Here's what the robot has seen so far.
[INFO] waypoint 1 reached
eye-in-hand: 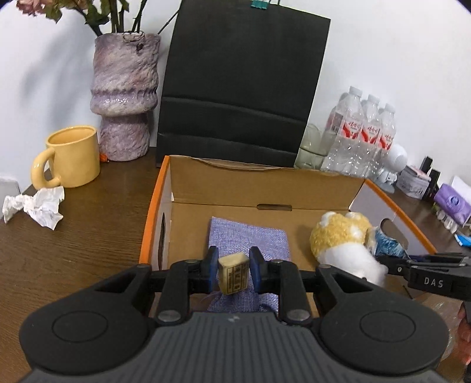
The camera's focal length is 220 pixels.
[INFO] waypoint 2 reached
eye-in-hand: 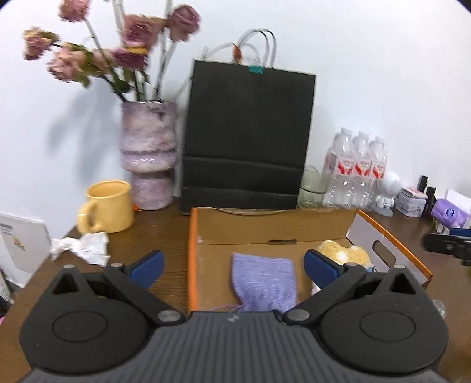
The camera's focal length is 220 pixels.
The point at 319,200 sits 0.539m from the camera.
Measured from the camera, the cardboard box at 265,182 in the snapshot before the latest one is 0.307m away.
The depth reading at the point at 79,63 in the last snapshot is 0.245m.
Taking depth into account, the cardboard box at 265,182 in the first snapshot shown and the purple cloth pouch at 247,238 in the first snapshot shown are 0.096m apart.
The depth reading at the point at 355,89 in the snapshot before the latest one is 0.401m.
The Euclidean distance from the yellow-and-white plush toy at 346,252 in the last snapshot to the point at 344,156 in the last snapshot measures 0.318m.
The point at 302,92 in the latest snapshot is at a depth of 0.388m.
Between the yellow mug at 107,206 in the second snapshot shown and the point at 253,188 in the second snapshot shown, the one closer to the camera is the yellow mug at 107,206 in the second snapshot shown.
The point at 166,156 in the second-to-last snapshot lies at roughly 0.256m from the camera.
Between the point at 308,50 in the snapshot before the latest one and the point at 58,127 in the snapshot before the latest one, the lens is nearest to the point at 308,50 in the snapshot before the latest one.
